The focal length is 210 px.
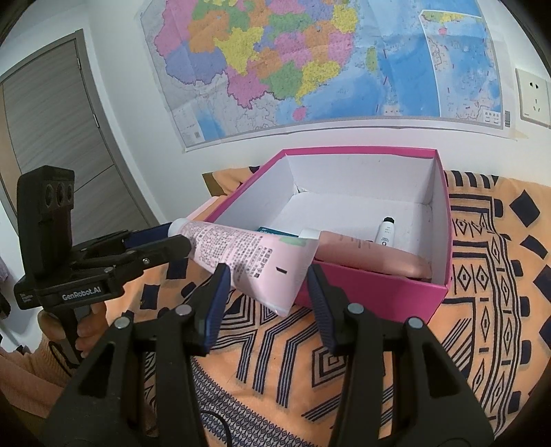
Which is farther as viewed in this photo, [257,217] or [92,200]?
[92,200]

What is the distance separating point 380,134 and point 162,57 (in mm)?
686

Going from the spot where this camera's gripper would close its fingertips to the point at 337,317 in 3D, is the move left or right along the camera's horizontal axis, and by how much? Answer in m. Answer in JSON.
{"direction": "right", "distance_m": 0.026}

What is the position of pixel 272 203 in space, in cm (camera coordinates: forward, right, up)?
(40.4, 1.1, 2.3)

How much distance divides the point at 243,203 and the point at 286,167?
135mm

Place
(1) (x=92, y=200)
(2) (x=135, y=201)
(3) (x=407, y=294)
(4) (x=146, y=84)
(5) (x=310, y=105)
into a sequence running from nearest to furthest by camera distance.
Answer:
(3) (x=407, y=294) < (5) (x=310, y=105) < (4) (x=146, y=84) < (1) (x=92, y=200) < (2) (x=135, y=201)

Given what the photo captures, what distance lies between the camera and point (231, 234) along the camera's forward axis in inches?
6.18

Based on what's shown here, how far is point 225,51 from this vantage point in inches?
14.97

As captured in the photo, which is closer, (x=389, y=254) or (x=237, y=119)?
(x=389, y=254)

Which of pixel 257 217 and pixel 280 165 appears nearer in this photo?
pixel 257 217

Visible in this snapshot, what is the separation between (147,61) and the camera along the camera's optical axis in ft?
1.754

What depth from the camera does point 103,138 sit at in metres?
0.982

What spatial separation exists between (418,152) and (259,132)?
0.356 m

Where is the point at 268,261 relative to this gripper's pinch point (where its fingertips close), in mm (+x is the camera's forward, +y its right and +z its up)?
(1, 0, 8)

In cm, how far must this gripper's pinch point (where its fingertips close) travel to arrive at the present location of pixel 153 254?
8.7

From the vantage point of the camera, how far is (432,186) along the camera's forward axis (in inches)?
10.45

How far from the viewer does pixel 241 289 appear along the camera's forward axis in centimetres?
13.5

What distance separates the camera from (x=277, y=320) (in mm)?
242

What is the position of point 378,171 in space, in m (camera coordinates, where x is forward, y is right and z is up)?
(0.315, 0.187, 0.075)

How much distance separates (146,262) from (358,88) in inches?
15.21

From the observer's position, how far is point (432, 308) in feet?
0.385

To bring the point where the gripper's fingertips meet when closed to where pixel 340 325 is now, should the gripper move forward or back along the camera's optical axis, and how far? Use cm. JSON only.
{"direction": "back", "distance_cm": 6.0}

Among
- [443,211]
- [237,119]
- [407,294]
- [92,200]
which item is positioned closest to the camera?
[407,294]

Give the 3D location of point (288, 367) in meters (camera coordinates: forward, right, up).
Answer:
(0.184, 0.023, -0.163)

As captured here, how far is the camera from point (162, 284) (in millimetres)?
357

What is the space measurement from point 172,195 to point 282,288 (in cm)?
109.7

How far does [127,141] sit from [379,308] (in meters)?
1.461
